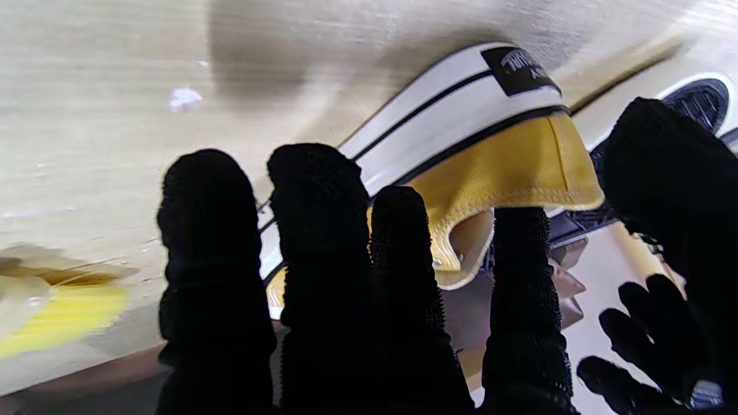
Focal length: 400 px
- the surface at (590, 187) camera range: 5 inches.
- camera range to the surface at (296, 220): 3 inches.
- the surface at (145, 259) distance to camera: 9 inches.
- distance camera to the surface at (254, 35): 4 inches.
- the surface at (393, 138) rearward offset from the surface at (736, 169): 4 inches.
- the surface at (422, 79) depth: 6 inches.
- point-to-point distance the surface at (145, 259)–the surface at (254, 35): 7 inches.
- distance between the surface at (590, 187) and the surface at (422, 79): 3 inches.
